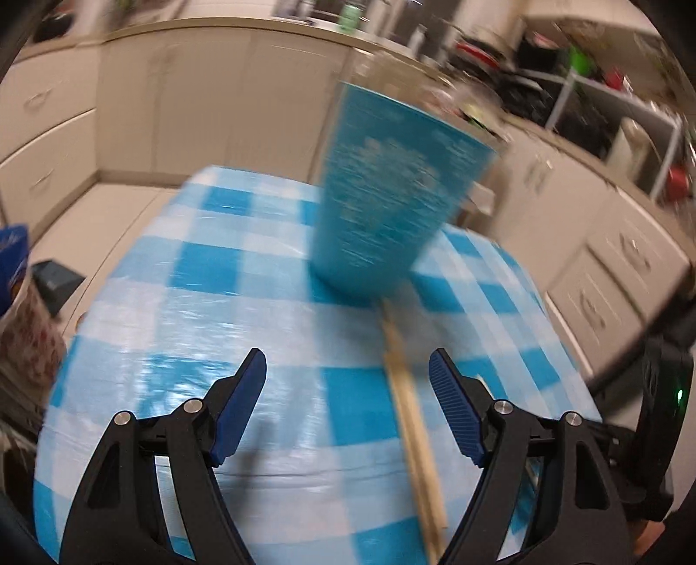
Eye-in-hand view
Comparing the spot at x=385, y=359 with the spot at x=374, y=293, the nearer to the camera is the spot at x=385, y=359.
Of the two, the spot at x=318, y=300 and the spot at x=387, y=449, the one nearest the camera is the spot at x=387, y=449.
The camera's distance to the spot at x=376, y=184 comes out to 16 cm.
Of the spot at x=245, y=401 and the spot at x=143, y=244, the lower depth value goes to the spot at x=245, y=401.
The straight-line distance between the spot at x=245, y=401 and the spot at x=374, y=293 is 16 cm.
The Euclidean distance from the spot at x=318, y=300 to the spot at x=385, y=359 measures 7 cm.
